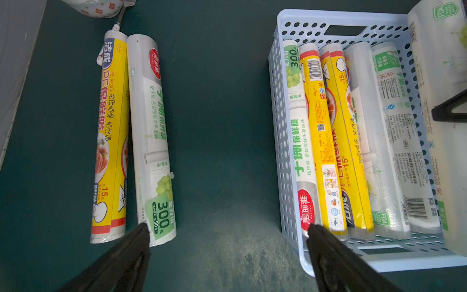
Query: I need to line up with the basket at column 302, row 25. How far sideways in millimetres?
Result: Maybe 116 mm to the right.
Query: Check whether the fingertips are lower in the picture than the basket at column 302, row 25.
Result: Yes.
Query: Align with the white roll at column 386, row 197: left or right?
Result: Going by the photo, right.
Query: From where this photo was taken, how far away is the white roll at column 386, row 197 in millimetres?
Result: It's about 239 mm away.
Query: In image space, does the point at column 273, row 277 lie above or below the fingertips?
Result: In the photo, the point at column 273, row 277 is below the fingertips.
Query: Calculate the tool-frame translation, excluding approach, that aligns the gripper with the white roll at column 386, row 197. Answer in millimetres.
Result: The gripper should go 228 mm to the right and 89 mm down.
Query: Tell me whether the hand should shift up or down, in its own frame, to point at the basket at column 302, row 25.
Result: In the tool frame, pointing straight at the basket at column 302, row 25 requires the gripper to move up.
